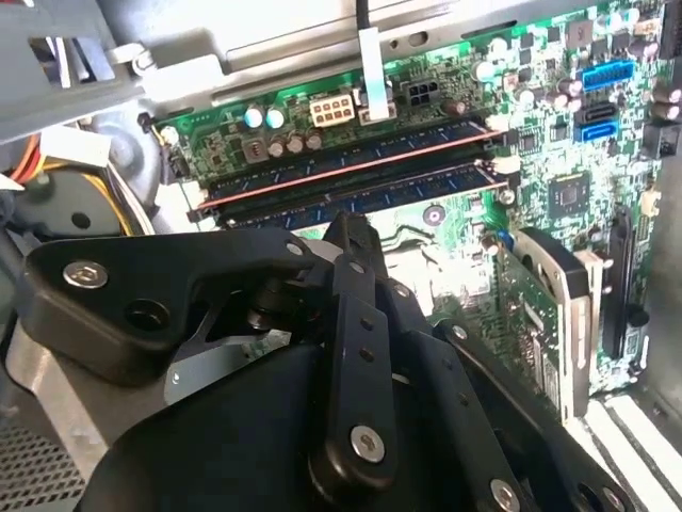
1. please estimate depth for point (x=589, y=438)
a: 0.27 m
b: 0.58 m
a: 0.27 m
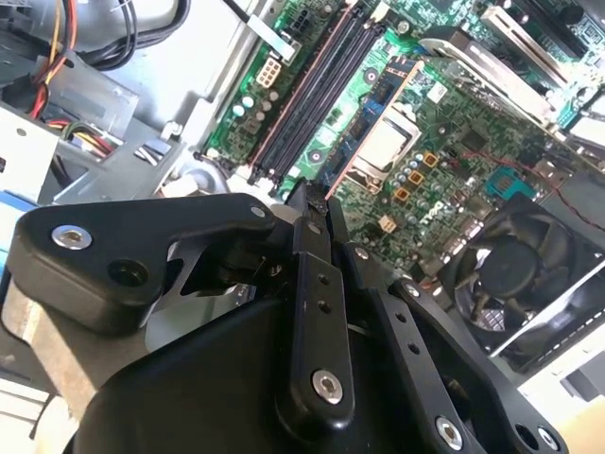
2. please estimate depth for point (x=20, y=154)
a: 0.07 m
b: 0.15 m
b: 0.15 m
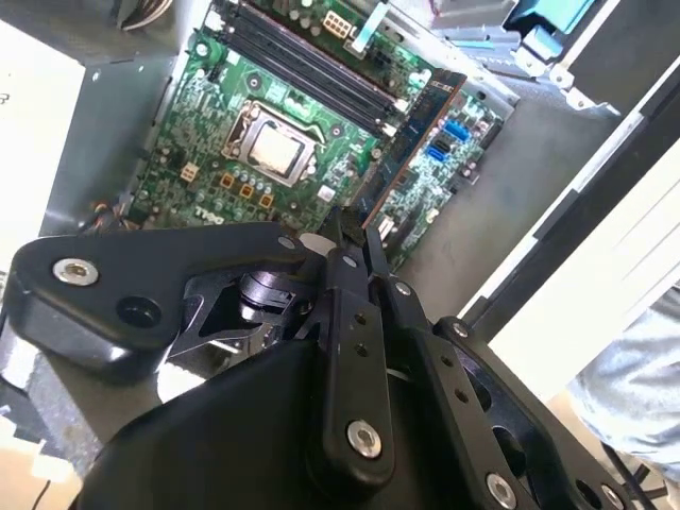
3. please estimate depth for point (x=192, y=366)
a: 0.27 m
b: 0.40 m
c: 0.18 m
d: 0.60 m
a: 0.27 m
